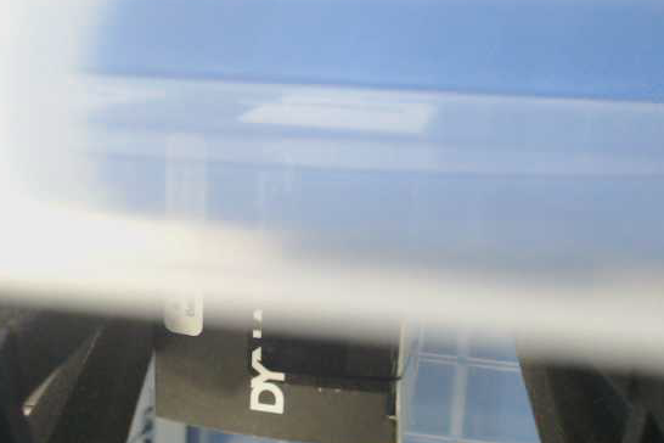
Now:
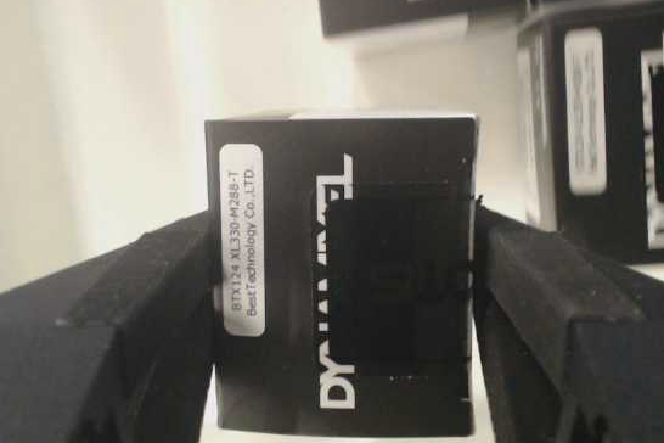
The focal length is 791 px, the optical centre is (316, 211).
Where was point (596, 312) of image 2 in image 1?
on the gripper
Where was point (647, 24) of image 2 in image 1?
out of view
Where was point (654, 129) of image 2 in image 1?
out of view
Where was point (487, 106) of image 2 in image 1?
out of view
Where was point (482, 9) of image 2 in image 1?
out of view
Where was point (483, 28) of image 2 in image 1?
out of view
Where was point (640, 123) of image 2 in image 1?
out of view
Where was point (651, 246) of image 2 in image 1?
out of view
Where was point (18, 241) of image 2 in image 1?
out of view
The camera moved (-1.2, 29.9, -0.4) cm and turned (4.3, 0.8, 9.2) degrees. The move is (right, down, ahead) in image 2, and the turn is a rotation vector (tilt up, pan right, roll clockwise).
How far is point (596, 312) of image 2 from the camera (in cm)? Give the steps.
In image 1: it moves with the camera, so can't triangulate
Depth by eye ≈ 9.1 cm
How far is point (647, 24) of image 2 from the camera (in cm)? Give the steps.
In image 1: out of view, so can't triangulate
Depth by eye ≈ 17.0 cm
